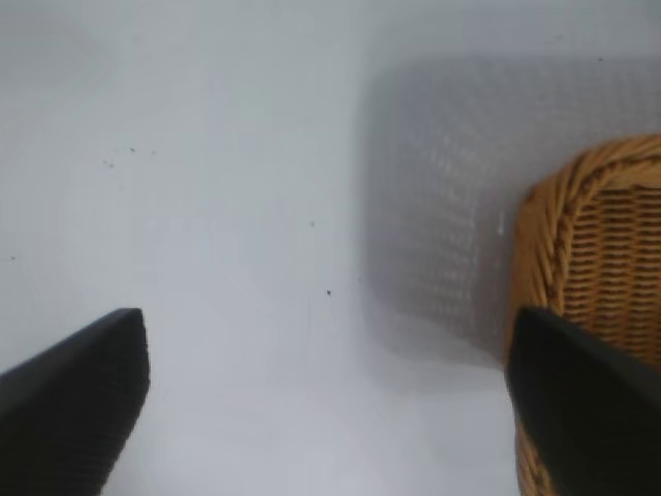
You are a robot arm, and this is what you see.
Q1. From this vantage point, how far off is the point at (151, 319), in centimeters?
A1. Estimated at 30.0 centimeters.

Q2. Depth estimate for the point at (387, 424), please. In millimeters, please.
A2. The depth is 331 millimeters.

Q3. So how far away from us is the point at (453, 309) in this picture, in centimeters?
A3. 32.2 centimeters from the camera.

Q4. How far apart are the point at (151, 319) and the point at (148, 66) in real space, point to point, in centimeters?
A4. My estimate is 13.6 centimeters.

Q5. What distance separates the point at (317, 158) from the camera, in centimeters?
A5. The depth is 29.3 centimeters.

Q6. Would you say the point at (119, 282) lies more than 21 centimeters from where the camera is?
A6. yes

